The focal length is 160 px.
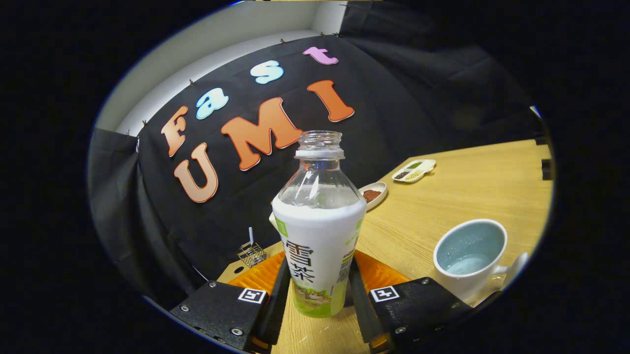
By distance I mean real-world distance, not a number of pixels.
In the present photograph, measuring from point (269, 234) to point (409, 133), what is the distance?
0.920 m

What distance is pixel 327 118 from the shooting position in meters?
0.679

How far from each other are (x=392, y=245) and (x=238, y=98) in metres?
0.915

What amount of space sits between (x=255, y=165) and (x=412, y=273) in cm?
66.8

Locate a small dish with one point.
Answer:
[373, 194]

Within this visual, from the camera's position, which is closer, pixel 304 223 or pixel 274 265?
pixel 304 223

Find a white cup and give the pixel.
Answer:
(470, 255)

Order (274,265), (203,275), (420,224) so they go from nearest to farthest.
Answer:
(274,265), (420,224), (203,275)

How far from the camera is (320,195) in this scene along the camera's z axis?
0.278 ft

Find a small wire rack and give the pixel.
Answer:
(252, 254)

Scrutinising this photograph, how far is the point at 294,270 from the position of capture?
0.335 feet

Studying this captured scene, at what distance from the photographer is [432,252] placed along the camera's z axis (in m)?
0.186

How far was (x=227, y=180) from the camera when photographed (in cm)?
63.1

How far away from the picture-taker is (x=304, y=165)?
0.093 meters

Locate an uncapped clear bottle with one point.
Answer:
(319, 236)

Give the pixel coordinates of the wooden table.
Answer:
(468, 196)

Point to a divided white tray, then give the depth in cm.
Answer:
[414,171], 51.4 cm

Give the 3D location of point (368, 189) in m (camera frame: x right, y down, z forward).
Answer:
(0.189, 0.025, 0.599)

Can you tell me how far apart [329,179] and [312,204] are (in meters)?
0.020

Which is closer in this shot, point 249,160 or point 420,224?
point 420,224

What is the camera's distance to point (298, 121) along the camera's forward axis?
66.3 cm

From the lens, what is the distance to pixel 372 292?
6.5 cm

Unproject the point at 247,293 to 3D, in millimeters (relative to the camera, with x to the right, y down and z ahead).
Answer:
(-40, 71, 63)
